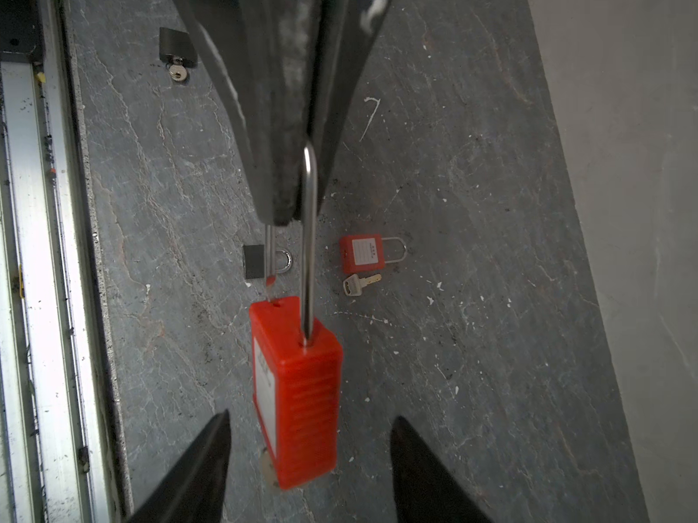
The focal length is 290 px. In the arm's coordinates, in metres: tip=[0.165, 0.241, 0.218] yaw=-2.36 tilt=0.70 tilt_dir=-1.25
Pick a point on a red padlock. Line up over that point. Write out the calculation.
Red padlock: pixel (362, 247)
Spot straight below the gripper: (307, 429)
Gap right in the image ≈ 0.136 m
Gap up in the image ≈ 0.100 m
Image right, in the arm's axes = (cos(yaw), sin(yaw)) = (cos(-2.36), sin(-2.36)) = (-0.710, -0.704)
Image up, in the arm's axes = (-sin(yaw), cos(yaw)) = (0.704, -0.710)
Move = gap right × image right + gap up × image up = 0.136 × (-0.710, -0.704) + 0.100 × (0.704, -0.710) = (-0.026, -0.167) m
Target = tip + move = (0.165, 0.241) + (-0.026, -0.167) = (0.139, 0.074) m
Length of the move = √((-0.026)² + (-0.167)²) = 0.169 m
Lined up before moving (within 0.02 m)? 0.169 ≥ 0.02, so no
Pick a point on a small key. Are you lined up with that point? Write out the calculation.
Small key: pixel (353, 284)
Spot straight below the gripper: (307, 429)
Gap right in the image ≈ 0.135 m
Gap up in the image ≈ 0.062 m
Image right, in the arm's axes = (cos(yaw), sin(yaw)) = (cos(-2.36), sin(-2.36)) = (-0.710, -0.704)
Image up, in the arm's axes = (-sin(yaw), cos(yaw)) = (0.704, -0.710)
Move = gap right × image right + gap up × image up = 0.135 × (-0.710, -0.704) + 0.062 × (0.704, -0.710) = (-0.052, -0.139) m
Target = tip + move = (0.165, 0.241) + (-0.052, -0.139) = (0.113, 0.102) m
Length of the move = √((-0.052)² + (-0.139)²) = 0.148 m
Lined up (within 0.02 m)? 0.148 ≥ 0.02, so no
